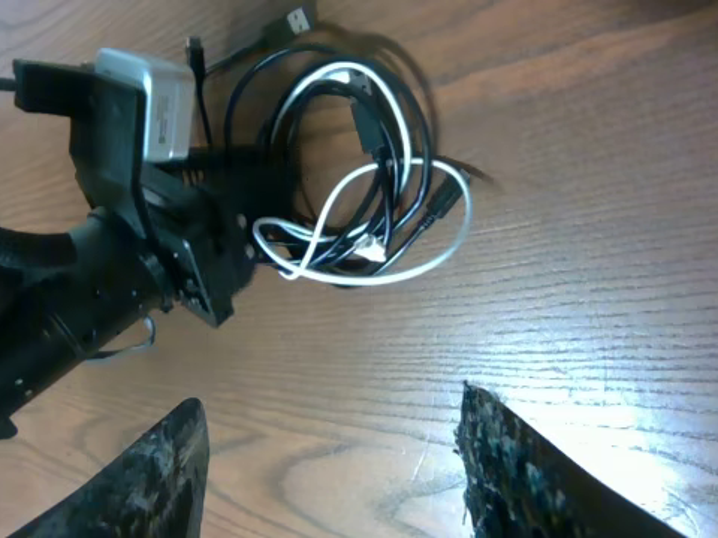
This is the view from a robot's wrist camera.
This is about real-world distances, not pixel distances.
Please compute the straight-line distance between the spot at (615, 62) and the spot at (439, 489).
9.4 inches
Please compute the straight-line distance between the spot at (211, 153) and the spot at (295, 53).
3.1 inches
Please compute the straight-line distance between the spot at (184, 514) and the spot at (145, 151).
6.3 inches
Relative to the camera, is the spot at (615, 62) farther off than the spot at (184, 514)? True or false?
true
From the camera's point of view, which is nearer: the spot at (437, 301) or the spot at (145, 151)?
the spot at (145, 151)
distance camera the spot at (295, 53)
11.4 inches
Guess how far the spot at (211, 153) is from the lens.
10.9 inches
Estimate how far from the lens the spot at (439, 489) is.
11.4 inches
